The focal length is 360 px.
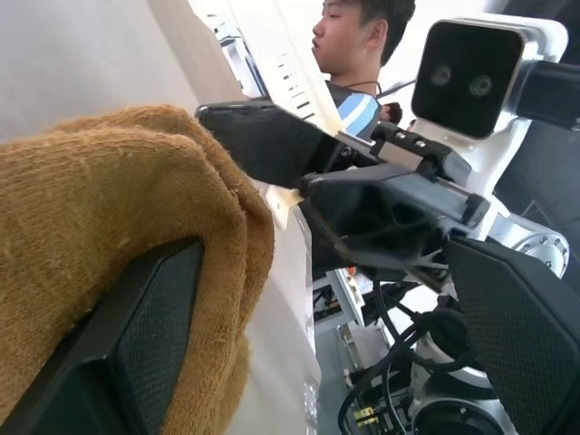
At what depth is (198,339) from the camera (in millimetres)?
90

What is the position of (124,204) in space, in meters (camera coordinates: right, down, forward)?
(-0.034, -0.003, 0.074)

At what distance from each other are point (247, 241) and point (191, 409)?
0.045 meters

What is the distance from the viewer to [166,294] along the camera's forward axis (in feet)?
0.253

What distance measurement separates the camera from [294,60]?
29.6 centimetres

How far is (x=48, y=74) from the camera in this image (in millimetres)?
129

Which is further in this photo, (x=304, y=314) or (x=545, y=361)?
(x=304, y=314)

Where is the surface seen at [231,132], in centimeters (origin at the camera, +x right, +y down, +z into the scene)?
(-1.9, -2.8, 11.7)

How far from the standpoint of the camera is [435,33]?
0.137 meters

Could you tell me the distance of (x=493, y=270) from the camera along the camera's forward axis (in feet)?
0.251

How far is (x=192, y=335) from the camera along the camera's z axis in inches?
3.57

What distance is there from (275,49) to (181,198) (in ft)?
0.827

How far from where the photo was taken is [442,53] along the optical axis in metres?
0.137

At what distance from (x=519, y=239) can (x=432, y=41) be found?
0.409ft

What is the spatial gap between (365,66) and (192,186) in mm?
892

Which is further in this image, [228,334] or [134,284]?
[228,334]

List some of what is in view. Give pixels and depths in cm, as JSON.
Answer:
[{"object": "sock", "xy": [109, 208], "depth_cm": 7.1}, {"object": "person", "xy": [359, 44], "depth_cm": 84.4}]

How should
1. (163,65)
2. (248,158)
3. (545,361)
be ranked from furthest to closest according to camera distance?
(163,65) → (248,158) → (545,361)
